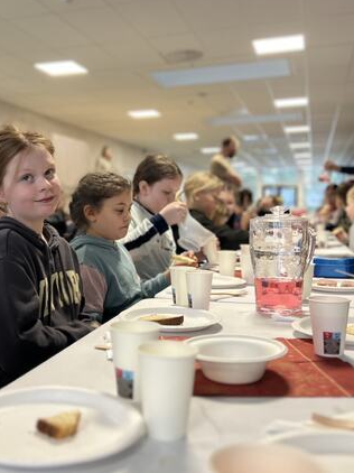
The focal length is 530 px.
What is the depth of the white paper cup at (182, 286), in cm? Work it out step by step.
Opposite edges: (183, 266), (177, 305)
Actual size ≈ 11.0 cm
Size in the image = sqrt((183 - 177)^2 + (305 - 266)^2) = 39 px
Depth = focal length * actual size / size in the image = 530 * 11.0 / 39 = 149.5 cm
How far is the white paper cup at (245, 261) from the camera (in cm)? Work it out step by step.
Opposite edges: (244, 244), (248, 284)
Actual size ≈ 14.9 cm
Size in the image = sqrt((248 - 244)^2 + (284 - 244)^2) = 40 px
Depth = focal length * actual size / size in the image = 530 * 14.9 / 40 = 197.4 cm
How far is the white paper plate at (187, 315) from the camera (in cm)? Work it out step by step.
Opposite edges: (120, 318), (217, 318)
Actual size ≈ 23.7 cm
Size in the image = 217 - 120 = 97 px
Depth = focal length * actual size / size in the image = 530 * 23.7 / 97 = 129.5 cm
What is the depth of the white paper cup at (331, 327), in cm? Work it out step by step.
Opposite edges: (329, 296), (329, 357)
Actual size ≈ 11.8 cm
Size in the image = 357 - 296 = 61 px
Depth = focal length * actual size / size in the image = 530 * 11.8 / 61 = 102.5 cm
